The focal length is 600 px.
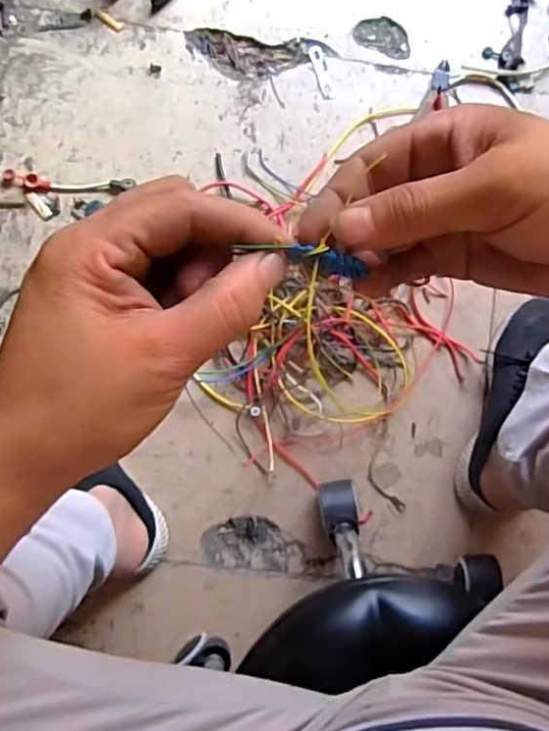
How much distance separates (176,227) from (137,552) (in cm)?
49.8

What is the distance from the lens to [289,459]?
0.69 metres

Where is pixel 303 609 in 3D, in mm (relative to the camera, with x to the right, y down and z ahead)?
(26, 203, 532)

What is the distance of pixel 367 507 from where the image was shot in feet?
2.27

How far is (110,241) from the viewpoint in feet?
0.66

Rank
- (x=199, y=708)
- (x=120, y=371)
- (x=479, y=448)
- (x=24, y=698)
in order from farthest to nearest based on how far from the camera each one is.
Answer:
(x=479, y=448) > (x=199, y=708) > (x=24, y=698) > (x=120, y=371)

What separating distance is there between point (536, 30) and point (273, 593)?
732 mm

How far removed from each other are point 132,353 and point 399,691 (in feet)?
0.98

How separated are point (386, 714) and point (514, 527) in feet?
1.31

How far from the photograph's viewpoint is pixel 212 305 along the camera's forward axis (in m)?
0.21

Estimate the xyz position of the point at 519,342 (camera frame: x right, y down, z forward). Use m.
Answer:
(0.273, -0.026, 0.655)

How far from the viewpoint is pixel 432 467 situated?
695mm

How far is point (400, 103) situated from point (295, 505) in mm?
484

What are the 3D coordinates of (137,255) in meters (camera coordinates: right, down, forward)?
(-0.047, -0.038, 0.206)

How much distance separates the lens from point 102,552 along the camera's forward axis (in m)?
0.54

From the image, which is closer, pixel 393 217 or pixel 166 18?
pixel 393 217

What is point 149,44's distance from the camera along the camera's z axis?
0.68m

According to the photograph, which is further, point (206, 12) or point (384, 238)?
point (206, 12)

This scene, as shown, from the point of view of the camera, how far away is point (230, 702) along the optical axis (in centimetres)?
39.4

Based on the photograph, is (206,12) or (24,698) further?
(206,12)

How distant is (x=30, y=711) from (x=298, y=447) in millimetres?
407

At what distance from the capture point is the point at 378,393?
0.69 metres

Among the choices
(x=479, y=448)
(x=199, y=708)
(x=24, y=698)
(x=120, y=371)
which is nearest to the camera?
(x=120, y=371)
